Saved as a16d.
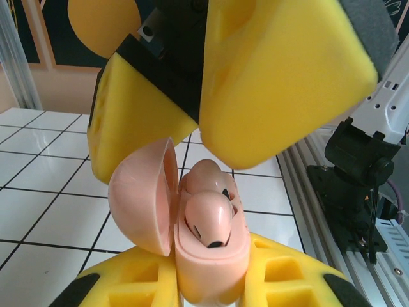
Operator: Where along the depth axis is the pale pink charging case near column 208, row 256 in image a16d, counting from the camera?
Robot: 61 millimetres
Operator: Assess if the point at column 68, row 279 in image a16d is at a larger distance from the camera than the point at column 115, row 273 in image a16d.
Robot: yes
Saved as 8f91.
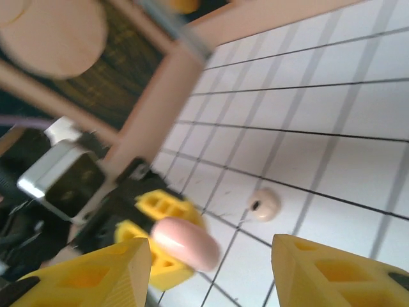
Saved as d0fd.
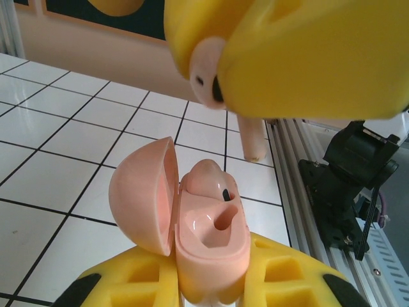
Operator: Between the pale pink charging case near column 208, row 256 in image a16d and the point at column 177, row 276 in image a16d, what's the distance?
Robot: 12 millimetres
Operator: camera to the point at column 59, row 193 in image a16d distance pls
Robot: 430 millimetres
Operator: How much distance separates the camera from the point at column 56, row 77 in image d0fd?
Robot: 579 millimetres
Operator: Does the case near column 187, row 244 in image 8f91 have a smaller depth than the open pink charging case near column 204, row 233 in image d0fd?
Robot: no
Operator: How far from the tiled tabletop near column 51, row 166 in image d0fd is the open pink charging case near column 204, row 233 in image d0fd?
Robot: 373 millimetres
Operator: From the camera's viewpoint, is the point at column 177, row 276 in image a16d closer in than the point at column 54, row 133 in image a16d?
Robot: yes
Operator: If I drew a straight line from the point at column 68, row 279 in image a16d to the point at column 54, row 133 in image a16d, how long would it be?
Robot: 387 millimetres
